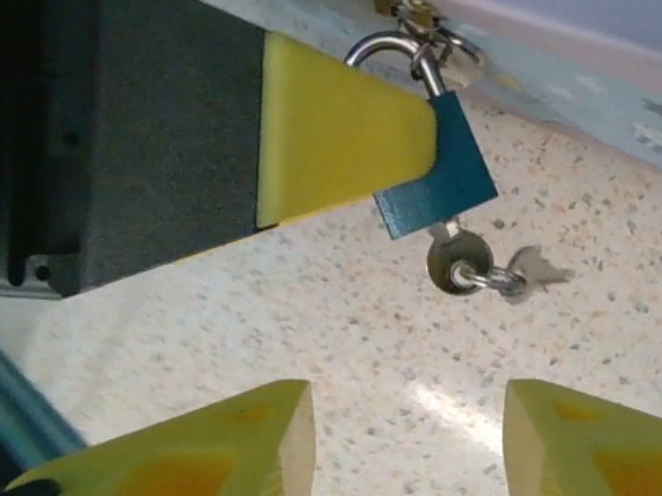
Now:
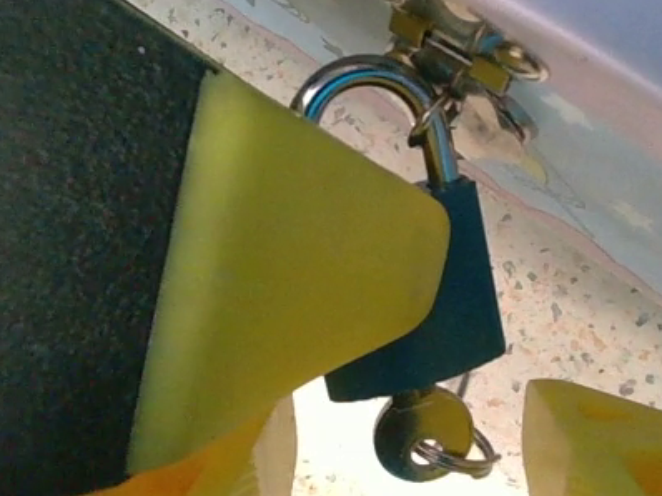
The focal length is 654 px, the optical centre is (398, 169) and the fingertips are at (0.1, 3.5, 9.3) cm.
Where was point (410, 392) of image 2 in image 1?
[440, 233]
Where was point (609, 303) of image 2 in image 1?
out of view
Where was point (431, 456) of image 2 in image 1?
[471, 277]
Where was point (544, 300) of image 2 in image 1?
[620, 219]
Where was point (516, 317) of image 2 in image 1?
[600, 238]
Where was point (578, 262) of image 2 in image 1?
[641, 181]
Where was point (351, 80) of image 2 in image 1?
[370, 47]
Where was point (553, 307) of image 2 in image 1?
[628, 223]
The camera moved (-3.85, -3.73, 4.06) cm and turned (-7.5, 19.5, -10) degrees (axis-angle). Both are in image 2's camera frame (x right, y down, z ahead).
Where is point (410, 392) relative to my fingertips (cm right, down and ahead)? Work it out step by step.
In image 1: (440, 233)
Lens distortion: small
Corrected for the turn = (440, 233) rotated by (7.5, -19.5, 10) degrees = (209, 134)
Disparity in y = 134 - 392 = -258 px
Pixels from centre = 134 - 169 = -35 px
Depth = (focal length * move down - pixels from centre * move ahead) / disparity = (654 * (-3.73) - (-35) * 4.06) / (-258) = (-2439.42 - (-142.1)) / (-258) = -2297.32 / (-258) = 8.9 cm
Right of the camera = (x - centre x) * depth / focal length = (410 - 398) * 8.9 / 654 = 0.2 cm
Down from the camera = (y - centre y) * depth / focal length = (392 - 169) * 8.9 / 654 = 3.0 cm
Offset = (right, down, depth) - fingertips = (0.2, 3.0, 8.9) - (0.1, 3.5, 9.3) = (0.1, -0.5, -0.4) cm
Between the fingers? yes
